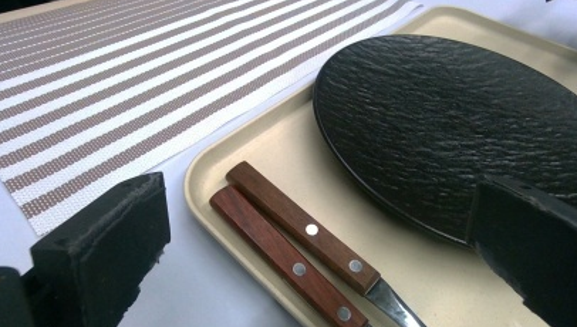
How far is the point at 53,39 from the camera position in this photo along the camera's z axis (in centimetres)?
27.4

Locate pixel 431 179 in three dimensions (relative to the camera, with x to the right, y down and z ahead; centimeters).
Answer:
(8.5, 1.0, 18.3)

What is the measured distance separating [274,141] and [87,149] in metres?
0.120

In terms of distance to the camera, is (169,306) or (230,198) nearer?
(169,306)

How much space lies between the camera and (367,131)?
20.2cm

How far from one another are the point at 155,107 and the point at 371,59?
17.4 centimetres

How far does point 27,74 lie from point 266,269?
0.245m

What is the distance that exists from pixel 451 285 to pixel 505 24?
12.55 inches

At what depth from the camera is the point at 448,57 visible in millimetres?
270

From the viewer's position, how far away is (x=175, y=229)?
167mm

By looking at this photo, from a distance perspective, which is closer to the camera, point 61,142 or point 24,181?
point 24,181

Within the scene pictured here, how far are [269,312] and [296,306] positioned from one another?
0.014 m

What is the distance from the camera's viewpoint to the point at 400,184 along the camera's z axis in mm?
174

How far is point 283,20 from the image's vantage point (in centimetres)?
33.2

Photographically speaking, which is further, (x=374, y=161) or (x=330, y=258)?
(x=374, y=161)

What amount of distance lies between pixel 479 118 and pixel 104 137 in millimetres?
267

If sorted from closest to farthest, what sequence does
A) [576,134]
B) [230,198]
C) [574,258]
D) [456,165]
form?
1. [574,258]
2. [230,198]
3. [456,165]
4. [576,134]

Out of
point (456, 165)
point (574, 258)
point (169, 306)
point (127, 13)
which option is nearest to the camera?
point (574, 258)

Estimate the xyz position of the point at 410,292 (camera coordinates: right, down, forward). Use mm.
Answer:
(61, 64, 153)

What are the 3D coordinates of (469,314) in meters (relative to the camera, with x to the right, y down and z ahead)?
(0.088, 0.073, 0.148)

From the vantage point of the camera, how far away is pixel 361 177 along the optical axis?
16.9cm

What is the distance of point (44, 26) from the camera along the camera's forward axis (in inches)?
11.29

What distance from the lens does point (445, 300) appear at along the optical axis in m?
0.151
